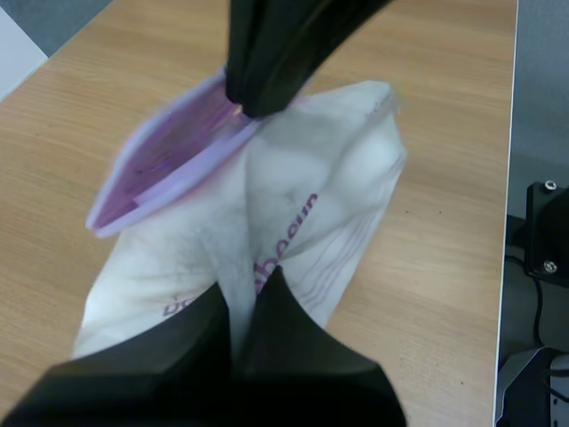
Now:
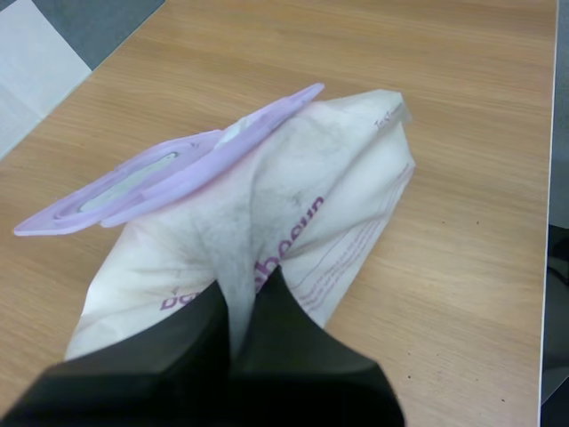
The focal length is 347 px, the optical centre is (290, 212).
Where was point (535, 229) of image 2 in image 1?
[494, 218]
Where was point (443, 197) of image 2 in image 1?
[407, 187]
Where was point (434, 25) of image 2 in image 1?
[400, 20]
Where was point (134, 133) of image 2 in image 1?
[94, 124]
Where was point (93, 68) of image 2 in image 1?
[50, 55]
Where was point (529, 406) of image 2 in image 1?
[485, 387]
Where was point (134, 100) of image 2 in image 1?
[94, 89]
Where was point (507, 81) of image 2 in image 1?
[469, 76]
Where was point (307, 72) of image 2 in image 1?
hidden
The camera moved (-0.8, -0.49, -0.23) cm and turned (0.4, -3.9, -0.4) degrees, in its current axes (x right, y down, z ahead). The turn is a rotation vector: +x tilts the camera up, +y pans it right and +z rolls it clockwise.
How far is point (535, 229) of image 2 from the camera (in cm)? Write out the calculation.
In image 1: (494, 218)
Lens distortion: small
Without the rotation = (494, 218) rotated by (-0.4, 3.9, 0.4) degrees = (527, 222)
Shift in x = 527 - 535 = -8 px, too small to triangulate
Depth ~ 24.9 cm
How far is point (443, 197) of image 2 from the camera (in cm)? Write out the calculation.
In image 1: (407, 187)
Lens distortion: small
Without the rotation = (407, 187) rotated by (-0.4, 3.9, 0.4) degrees = (434, 190)
Shift in x = 434 - 443 = -9 px, too small to triangulate
Depth ~ 26.6 cm
